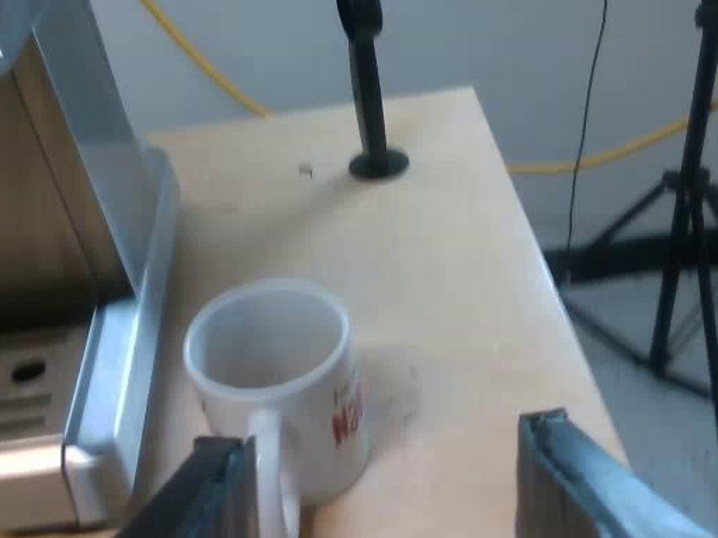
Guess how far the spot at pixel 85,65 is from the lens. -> About 50.3 cm.
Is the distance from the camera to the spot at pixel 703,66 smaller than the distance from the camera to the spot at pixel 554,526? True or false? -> False
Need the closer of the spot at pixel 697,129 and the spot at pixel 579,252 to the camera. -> The spot at pixel 697,129, by the look of it.
